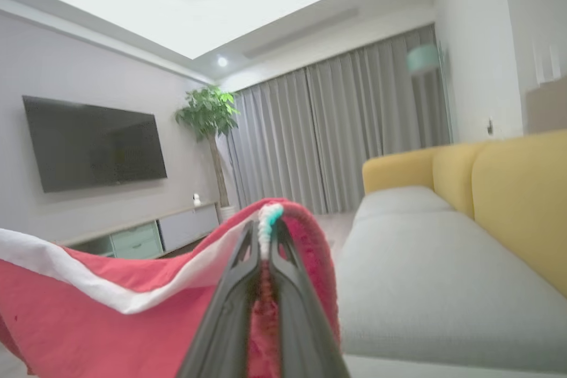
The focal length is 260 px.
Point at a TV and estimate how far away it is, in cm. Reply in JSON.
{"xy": [93, 141], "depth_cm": 228.3}
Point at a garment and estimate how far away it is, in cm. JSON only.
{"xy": [96, 309], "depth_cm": 16.6}
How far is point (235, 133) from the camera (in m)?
4.260
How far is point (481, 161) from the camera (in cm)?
115.7
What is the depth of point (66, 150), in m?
2.075
